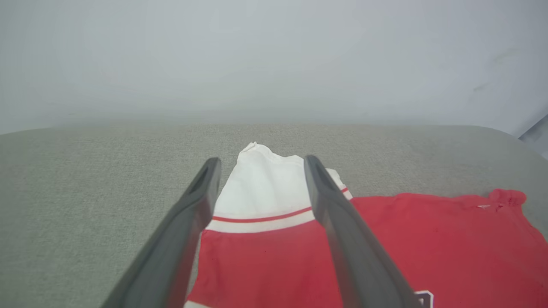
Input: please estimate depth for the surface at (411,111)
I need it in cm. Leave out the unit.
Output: 61
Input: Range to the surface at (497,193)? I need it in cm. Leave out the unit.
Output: 30
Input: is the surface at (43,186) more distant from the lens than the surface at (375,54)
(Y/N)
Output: N
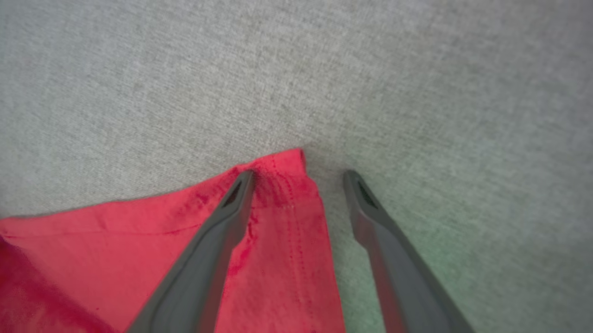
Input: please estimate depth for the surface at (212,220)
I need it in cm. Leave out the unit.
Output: 7
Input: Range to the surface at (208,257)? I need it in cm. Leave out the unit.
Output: 7
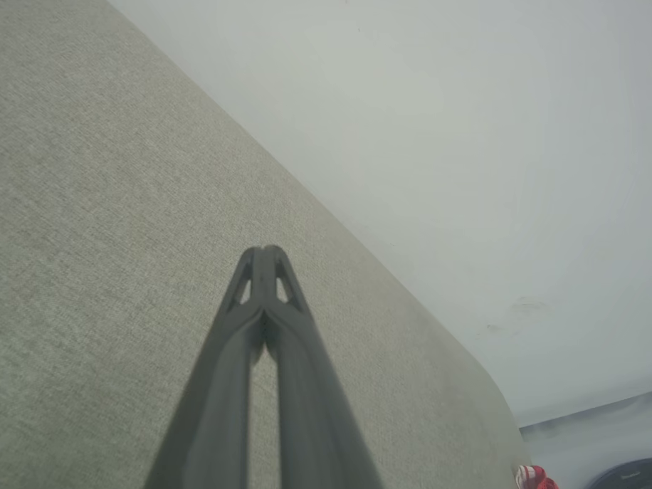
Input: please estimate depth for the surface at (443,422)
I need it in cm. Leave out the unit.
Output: 40
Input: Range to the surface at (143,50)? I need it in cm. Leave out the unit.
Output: 34
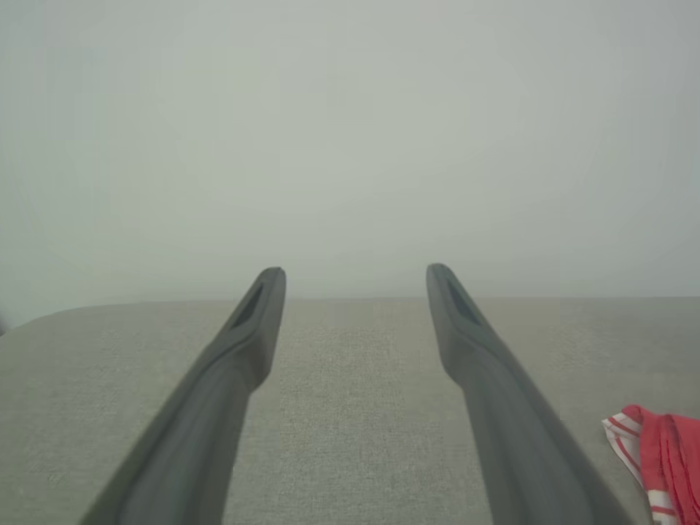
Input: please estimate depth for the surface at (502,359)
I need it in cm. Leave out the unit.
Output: 7
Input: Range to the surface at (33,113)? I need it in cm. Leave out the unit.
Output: 54
